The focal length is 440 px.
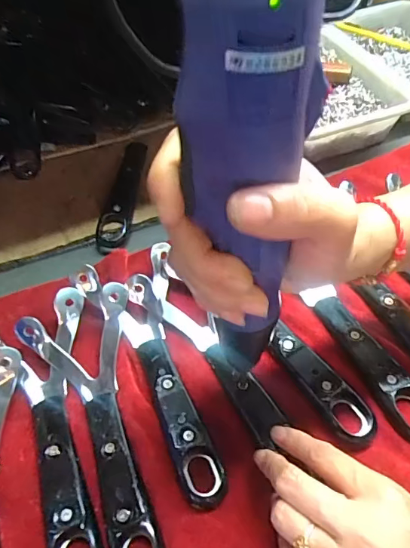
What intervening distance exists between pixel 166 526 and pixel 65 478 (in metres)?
0.072

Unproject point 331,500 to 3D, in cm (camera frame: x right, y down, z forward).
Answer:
(6.6, 11.8, 22.6)

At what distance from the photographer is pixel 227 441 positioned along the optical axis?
0.302 m

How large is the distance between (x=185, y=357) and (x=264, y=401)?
0.068m

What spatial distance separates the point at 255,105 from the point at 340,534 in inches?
8.00

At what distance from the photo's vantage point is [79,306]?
35.4 cm

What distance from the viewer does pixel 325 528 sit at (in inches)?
8.62

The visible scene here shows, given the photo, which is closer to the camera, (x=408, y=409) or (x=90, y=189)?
(x=408, y=409)

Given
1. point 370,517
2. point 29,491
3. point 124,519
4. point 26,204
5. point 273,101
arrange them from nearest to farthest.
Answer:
point 273,101 < point 370,517 < point 124,519 < point 29,491 < point 26,204

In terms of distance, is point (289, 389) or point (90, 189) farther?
point (90, 189)

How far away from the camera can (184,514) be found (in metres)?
0.273

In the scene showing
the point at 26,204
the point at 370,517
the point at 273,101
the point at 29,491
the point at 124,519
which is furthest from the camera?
the point at 26,204

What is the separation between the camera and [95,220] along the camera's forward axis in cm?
42.9

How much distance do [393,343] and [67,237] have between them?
0.306 meters

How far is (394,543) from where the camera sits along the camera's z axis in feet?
0.681

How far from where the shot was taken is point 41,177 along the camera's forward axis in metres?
0.476

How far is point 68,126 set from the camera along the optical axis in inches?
20.51

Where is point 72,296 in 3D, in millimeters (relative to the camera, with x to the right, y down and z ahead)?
(-107, 18, 353)

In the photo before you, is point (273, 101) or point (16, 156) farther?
point (16, 156)

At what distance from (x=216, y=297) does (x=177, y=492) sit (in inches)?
6.03

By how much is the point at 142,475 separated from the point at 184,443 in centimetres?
3.4

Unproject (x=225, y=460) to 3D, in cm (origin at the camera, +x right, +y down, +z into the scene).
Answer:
(1.4, 12.6, 29.5)

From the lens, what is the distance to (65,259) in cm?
41.4
